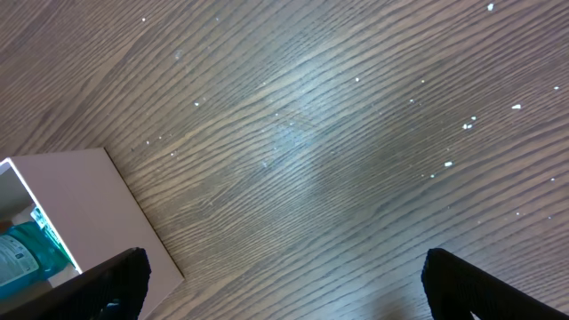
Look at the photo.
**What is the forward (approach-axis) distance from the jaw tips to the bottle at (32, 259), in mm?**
178

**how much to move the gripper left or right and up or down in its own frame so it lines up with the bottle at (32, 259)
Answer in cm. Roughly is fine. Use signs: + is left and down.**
[29, 17]

